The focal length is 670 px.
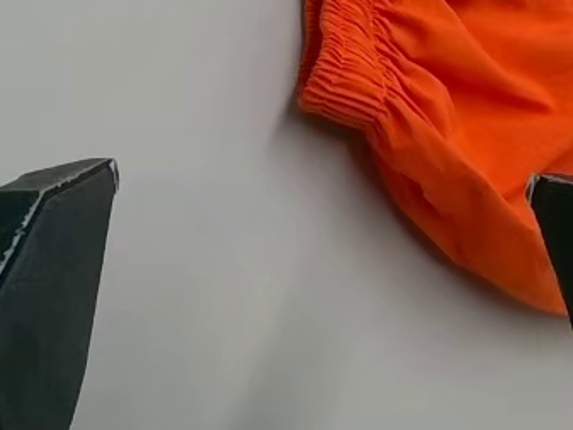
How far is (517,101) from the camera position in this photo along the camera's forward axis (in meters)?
0.243

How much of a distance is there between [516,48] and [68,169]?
206 millimetres

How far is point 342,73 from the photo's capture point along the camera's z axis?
0.200 meters

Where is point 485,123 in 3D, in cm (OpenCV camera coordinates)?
(7.1, -3.3, 23.7)

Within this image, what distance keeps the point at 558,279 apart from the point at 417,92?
0.423ft

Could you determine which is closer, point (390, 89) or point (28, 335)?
point (28, 335)

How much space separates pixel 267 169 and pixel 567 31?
0.142 metres

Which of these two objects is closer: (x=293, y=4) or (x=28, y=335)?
(x=28, y=335)

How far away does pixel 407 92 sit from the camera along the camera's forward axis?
8.40 inches

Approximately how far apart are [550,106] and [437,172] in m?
0.074

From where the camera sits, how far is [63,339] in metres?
0.078

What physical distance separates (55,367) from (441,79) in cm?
18.5

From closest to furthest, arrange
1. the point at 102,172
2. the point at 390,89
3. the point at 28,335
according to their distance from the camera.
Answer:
the point at 28,335
the point at 102,172
the point at 390,89

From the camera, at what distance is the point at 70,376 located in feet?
0.270

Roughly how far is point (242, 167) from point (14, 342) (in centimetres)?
14.1

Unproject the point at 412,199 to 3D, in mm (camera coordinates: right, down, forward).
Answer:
(40, -5, 215)

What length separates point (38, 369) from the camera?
0.070 m

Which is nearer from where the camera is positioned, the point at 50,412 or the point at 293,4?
the point at 50,412

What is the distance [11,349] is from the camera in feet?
0.210

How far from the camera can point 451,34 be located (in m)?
0.229

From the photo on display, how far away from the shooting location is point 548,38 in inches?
10.08

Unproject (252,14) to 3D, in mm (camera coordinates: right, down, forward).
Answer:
(-12, -70, 228)

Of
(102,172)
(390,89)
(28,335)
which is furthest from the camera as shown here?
(390,89)
